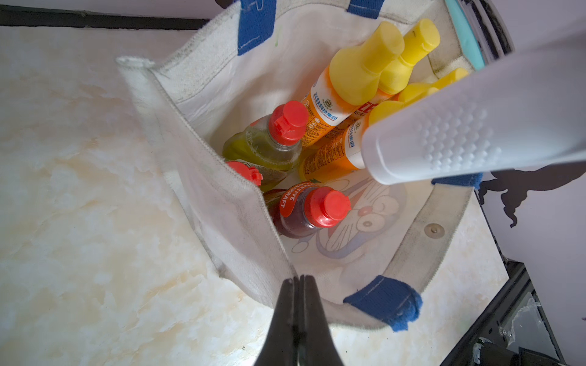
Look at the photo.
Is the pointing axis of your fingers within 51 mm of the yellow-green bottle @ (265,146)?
yep
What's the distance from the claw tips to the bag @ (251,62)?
157 mm
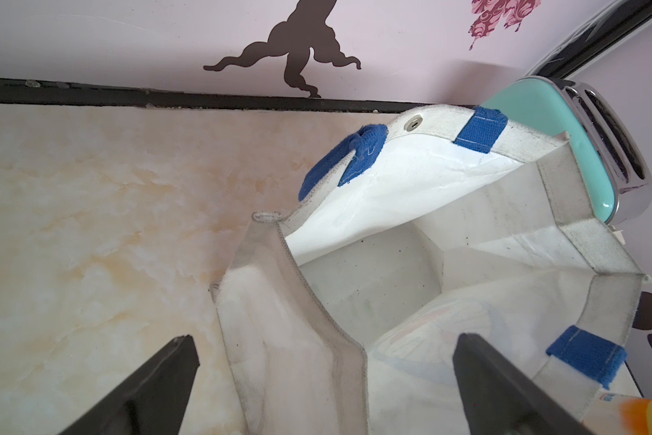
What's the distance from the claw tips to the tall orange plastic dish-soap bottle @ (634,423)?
344 mm
